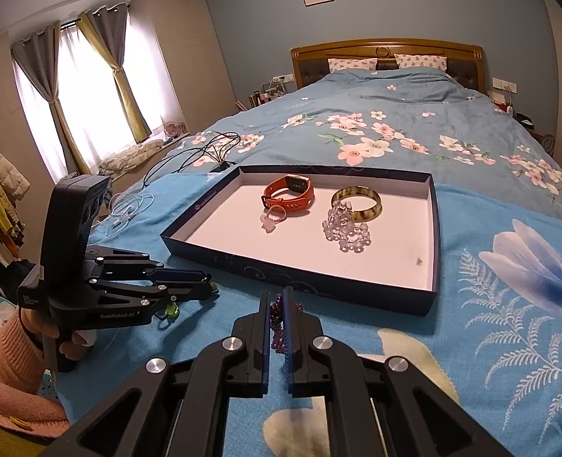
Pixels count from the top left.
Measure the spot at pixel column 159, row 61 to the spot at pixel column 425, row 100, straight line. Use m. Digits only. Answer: 2.412
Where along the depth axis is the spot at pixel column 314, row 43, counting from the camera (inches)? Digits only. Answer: 73.3
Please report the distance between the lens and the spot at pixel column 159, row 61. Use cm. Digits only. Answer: 185.5
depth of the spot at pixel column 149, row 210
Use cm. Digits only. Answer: 41.8
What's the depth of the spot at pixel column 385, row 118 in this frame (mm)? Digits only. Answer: 784
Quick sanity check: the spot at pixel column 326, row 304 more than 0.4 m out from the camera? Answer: Nope
